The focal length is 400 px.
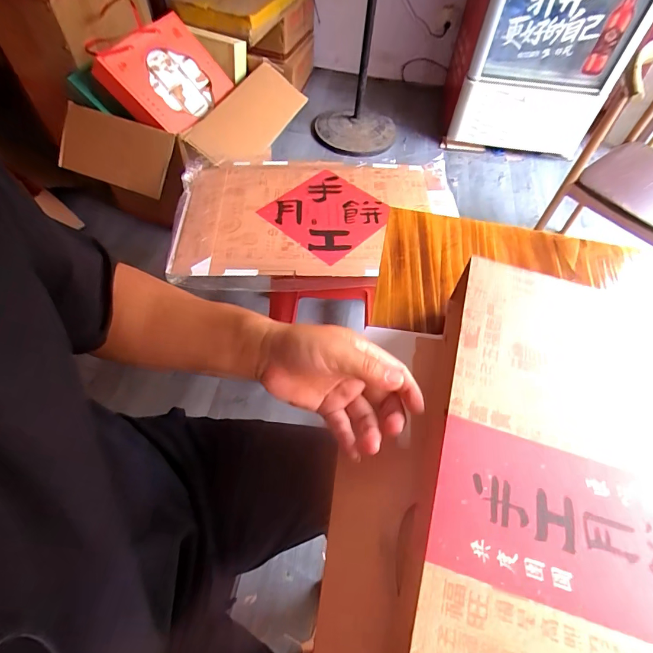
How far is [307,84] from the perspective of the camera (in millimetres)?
2231

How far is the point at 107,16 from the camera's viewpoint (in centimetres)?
109.9

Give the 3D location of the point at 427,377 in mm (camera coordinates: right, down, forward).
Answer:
(113, 57, 446)

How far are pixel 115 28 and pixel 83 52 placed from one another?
0.363ft

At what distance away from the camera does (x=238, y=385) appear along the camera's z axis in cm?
109.0

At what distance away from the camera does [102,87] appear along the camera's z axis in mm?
1120

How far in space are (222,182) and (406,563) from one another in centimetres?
86.8

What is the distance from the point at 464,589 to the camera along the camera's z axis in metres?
0.246

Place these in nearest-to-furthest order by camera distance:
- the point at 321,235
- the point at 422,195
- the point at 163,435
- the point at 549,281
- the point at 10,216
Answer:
1. the point at 10,216
2. the point at 549,281
3. the point at 163,435
4. the point at 321,235
5. the point at 422,195

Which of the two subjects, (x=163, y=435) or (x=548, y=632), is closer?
(x=548, y=632)

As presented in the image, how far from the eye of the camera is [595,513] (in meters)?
0.277

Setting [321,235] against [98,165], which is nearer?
[321,235]

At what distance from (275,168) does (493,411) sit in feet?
2.706

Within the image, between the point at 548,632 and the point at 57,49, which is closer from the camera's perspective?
the point at 548,632

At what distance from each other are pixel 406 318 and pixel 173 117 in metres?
1.039

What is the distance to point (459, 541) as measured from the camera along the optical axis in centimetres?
26.0

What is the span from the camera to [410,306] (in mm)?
474

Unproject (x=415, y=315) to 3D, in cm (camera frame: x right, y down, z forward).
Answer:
(10.5, -1.3, 46.6)

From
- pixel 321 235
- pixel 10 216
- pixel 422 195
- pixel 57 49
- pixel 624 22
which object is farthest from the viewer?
pixel 624 22

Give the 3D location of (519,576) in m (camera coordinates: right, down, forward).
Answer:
(0.123, 0.159, 0.252)

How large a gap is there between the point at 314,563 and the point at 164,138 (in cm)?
117.5

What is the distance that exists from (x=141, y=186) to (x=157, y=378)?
57.8 centimetres

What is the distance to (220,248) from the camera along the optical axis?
0.800m
